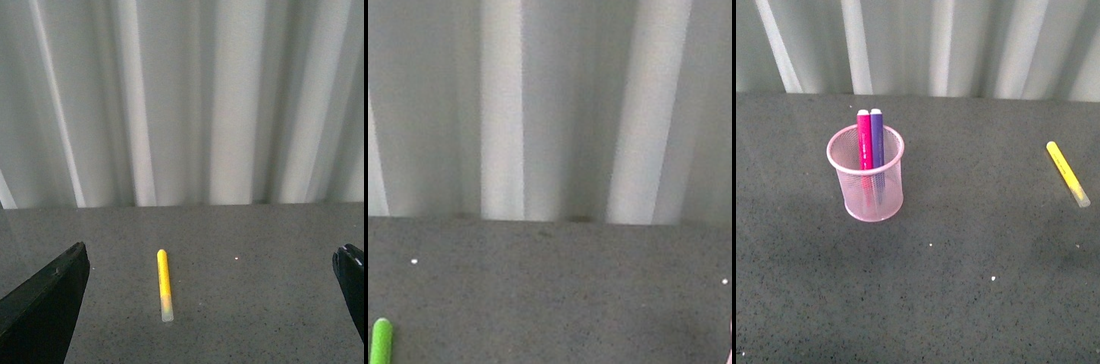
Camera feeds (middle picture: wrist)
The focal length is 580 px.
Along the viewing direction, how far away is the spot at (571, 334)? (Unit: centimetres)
~49.8 cm

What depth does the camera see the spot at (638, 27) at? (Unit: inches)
~22.3 in

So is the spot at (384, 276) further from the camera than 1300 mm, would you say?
No

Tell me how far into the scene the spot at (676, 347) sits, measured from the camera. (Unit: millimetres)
~492 mm

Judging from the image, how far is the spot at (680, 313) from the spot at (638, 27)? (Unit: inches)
~10.8 in

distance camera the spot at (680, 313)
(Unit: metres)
~0.531 m

